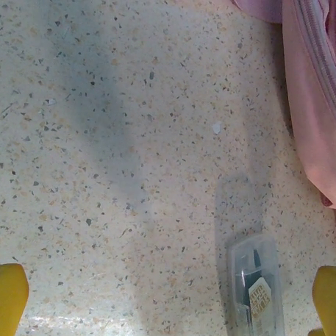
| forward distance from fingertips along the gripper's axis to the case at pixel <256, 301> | 9.9 cm. |
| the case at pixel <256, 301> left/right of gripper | Right. |
